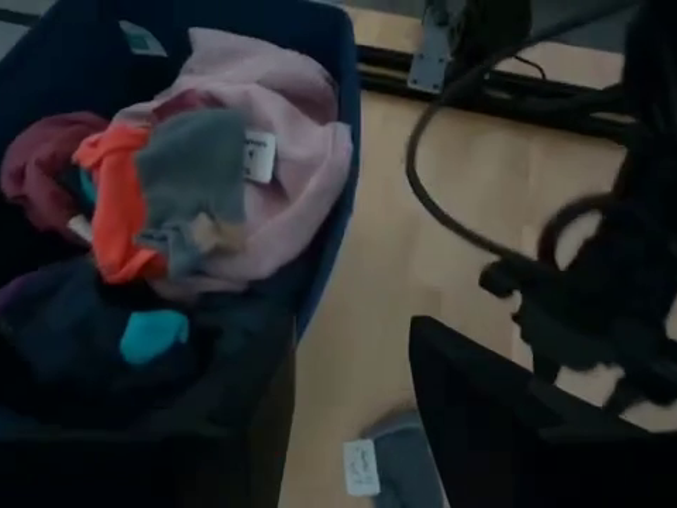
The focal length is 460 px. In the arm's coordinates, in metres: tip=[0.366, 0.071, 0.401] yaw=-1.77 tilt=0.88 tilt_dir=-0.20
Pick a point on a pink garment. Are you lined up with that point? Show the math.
Pink garment: pixel (41, 150)
Spot straight below the gripper: (323, 479)
Offset right in the image ~ -0.212 m
Offset up in the image ~ 0.201 m
Image right, in the arm's axes = (cos(yaw), sin(yaw)) = (cos(-1.77), sin(-1.77)) = (-0.198, -0.980)
Image up, in the arm's axes = (-sin(yaw), cos(yaw)) = (0.980, -0.198)
Move = offset right * image right + offset up * image up = -0.212 * (-0.198, -0.980) + 0.201 * (0.980, -0.198) = (0.239, 0.168) m
Target = tip + move = (0.366, 0.071) + (0.239, 0.168) = (0.605, 0.239) m
Distance to move = sqrt(0.239**2 + 0.168**2) = 0.292 m
Lined up (within 0.02 m)? 0.292 >= 0.02, so no
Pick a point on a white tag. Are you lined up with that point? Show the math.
White tag: pixel (260, 147)
Spot straight below the gripper: (323, 479)
Offset right in the image ~ -0.047 m
Offset up in the image ~ 0.193 m
Image right, in the arm's axes = (cos(yaw), sin(yaw)) = (cos(-1.77), sin(-1.77)) = (-0.198, -0.980)
Image up, in the arm's axes = (-sin(yaw), cos(yaw)) = (0.980, -0.198)
Move = offset right * image right + offset up * image up = -0.047 * (-0.198, -0.980) + 0.193 * (0.980, -0.198) = (0.198, 0.008) m
Target = tip + move = (0.366, 0.071) + (0.198, 0.008) = (0.564, 0.079) m
Distance to move = sqrt(0.198**2 + 0.008**2) = 0.198 m
Lined up (within 0.02 m)? 0.198 >= 0.02, so no
